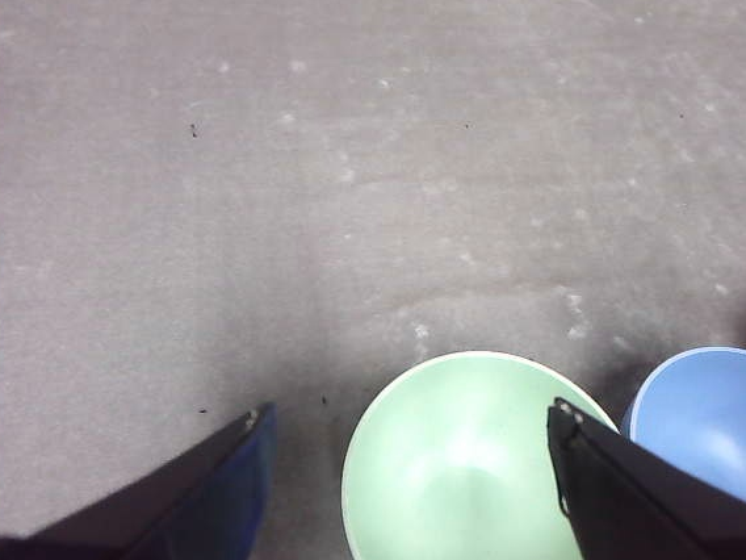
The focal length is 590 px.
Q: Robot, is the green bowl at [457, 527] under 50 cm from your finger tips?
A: yes
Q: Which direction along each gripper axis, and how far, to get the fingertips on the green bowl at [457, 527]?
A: right 2.5 cm, down 17.1 cm, forward 16.0 cm
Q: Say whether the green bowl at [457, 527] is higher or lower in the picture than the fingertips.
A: lower
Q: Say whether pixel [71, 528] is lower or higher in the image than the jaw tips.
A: lower
